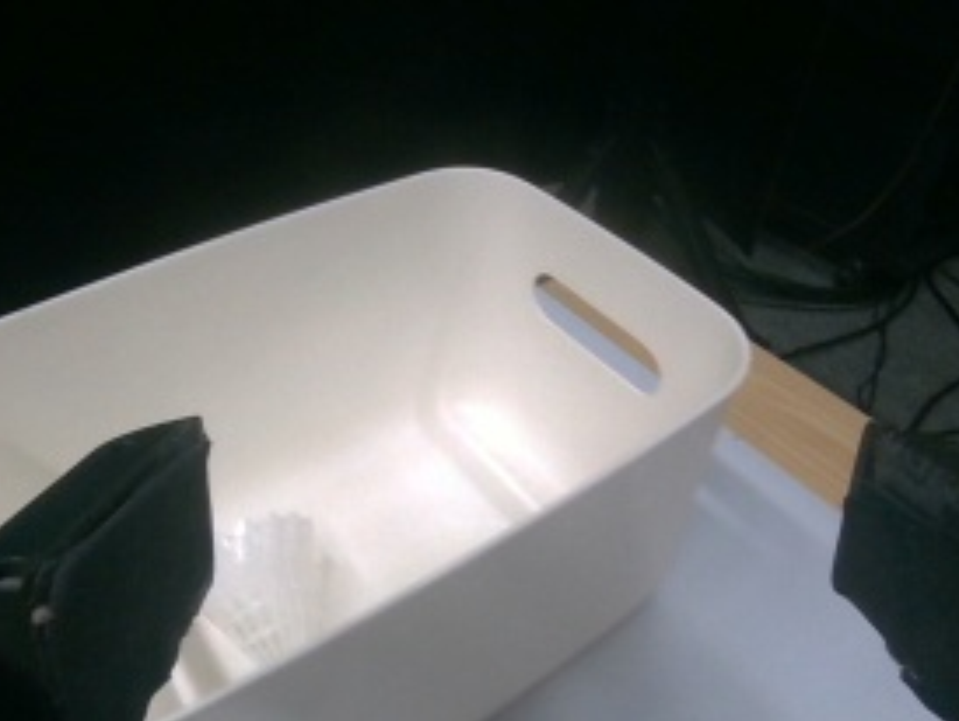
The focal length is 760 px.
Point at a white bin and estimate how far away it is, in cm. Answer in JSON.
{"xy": [488, 460], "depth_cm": 41.8}
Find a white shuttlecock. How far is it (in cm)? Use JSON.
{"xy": [271, 586], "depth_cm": 35.1}
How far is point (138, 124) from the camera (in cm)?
110.4
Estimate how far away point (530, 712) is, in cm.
32.2
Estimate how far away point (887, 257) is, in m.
1.438
